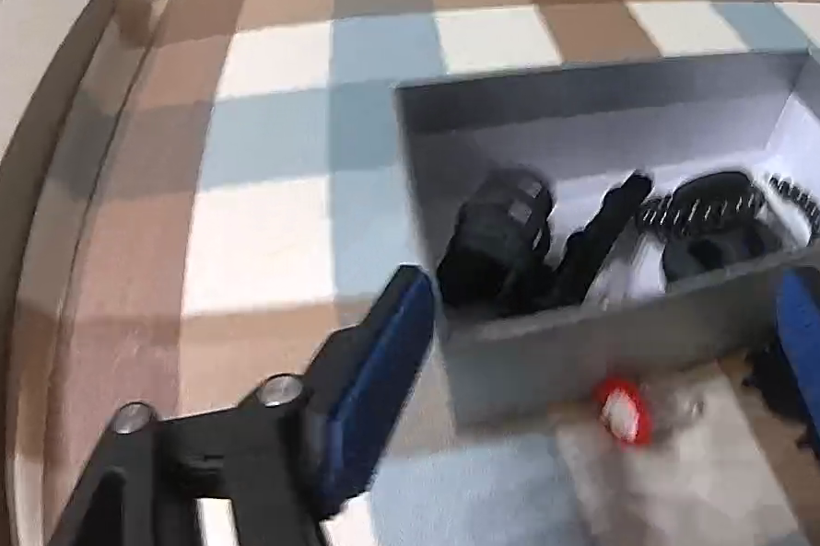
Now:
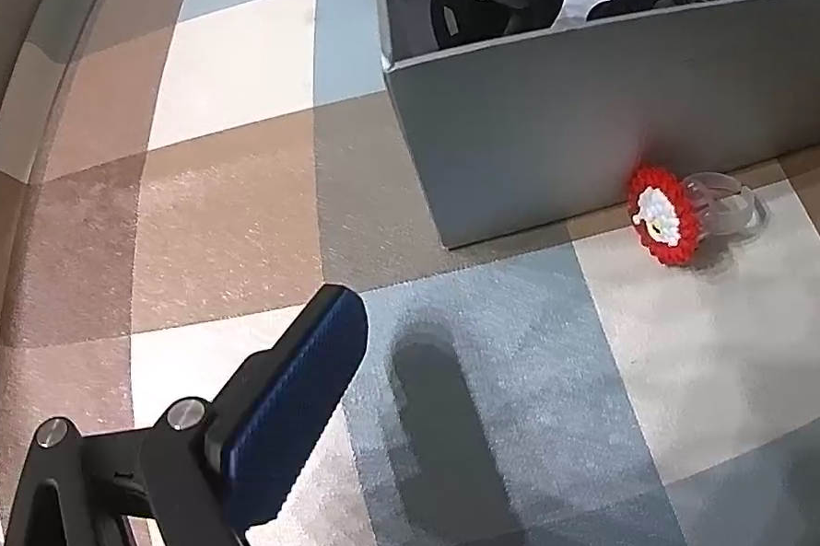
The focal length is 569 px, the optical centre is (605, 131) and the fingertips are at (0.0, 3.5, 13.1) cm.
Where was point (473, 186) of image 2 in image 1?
[484, 396]
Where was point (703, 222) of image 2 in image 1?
[654, 420]
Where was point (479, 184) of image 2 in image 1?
[489, 395]
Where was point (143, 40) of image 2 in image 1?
[164, 201]
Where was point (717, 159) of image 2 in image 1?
[667, 362]
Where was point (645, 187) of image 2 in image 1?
[610, 394]
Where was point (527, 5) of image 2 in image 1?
[521, 262]
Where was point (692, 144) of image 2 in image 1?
[647, 357]
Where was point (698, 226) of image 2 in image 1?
[650, 423]
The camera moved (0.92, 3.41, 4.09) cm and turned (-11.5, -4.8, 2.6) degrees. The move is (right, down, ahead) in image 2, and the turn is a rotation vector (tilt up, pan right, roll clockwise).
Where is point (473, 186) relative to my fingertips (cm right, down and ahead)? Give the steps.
In image 1: (484, 396)
Lens distortion: too large to triangulate
Depth by eye ~ 11.7 cm
Right of the camera = (x - centre x) * depth / focal length = (473 - 605) * 11.7 / 569 = -2.7 cm
Down from the camera = (y - centre y) * depth / focal length = (186 - 131) * 11.7 / 569 = 1.1 cm
From the fingertips = (right, down, depth) - fingertips = (-2.7, 1.1, 11.7) - (0.0, 3.5, 13.1) = (-2.7, -2.4, -1.4) cm
If I closed now, would that point be between the fingertips? no
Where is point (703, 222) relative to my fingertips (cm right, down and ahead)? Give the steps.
In image 1: (654, 420)
Lens distortion: too large to triangulate
Depth by eye ~ 13.9 cm
Right of the camera = (x - centre x) * depth / focal length = (703 - 605) * 13.9 / 569 = 2.4 cm
Down from the camera = (y - centre y) * depth / focal length = (222 - 131) * 13.9 / 569 = 2.2 cm
From the fingertips = (right, down, depth) - fingertips = (2.4, 2.2, 13.9) - (0.0, 3.5, 13.1) = (2.4, -1.3, 0.8) cm
If I closed now, would that point be between the fingertips? maybe
